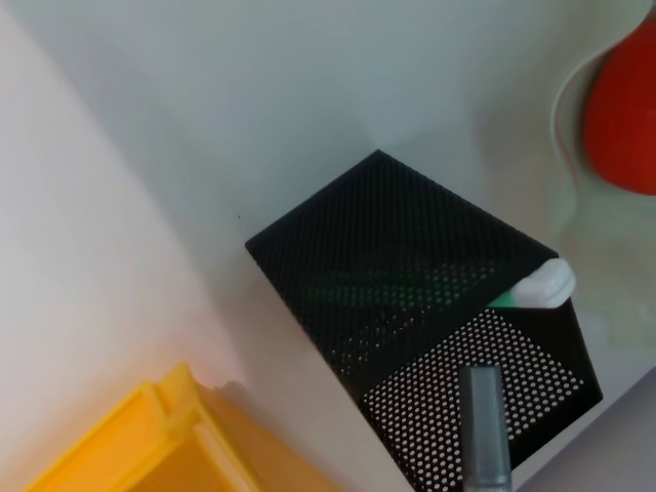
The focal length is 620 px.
[request] Answer this for the image: pixel (505, 304) closer to the camera than pixel (104, 423)? (Y/N)
[reply] Y
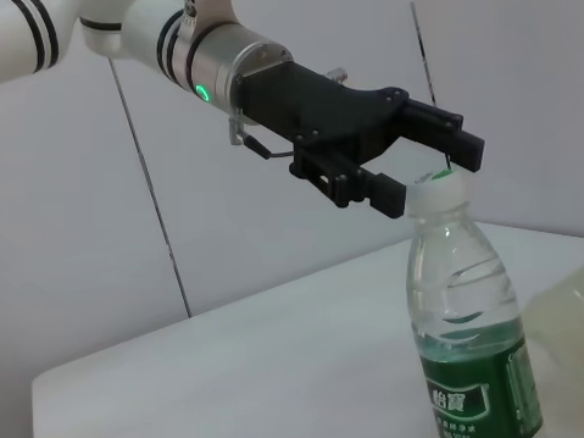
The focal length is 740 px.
[request] Answer this for the image: the bottle at (473, 370) closer to the camera than pixel (344, 228)? (Y/N)
[reply] Y
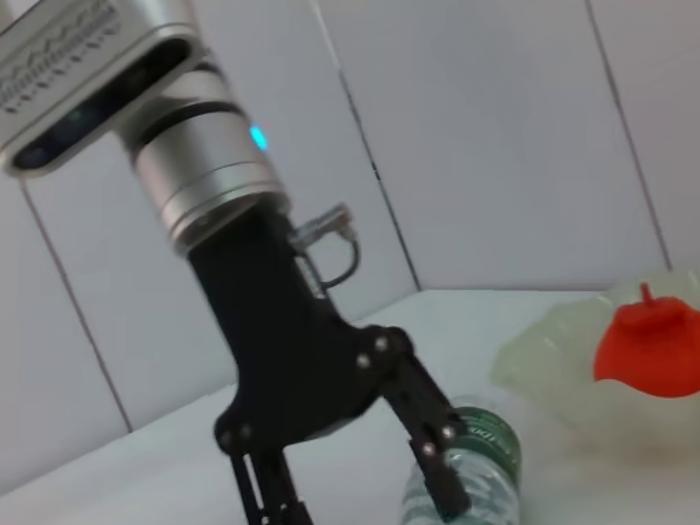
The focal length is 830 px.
[request] Answer this for the image: pixel (695, 351) closer to the camera than pixel (32, 517)? (Y/N)
[reply] Y
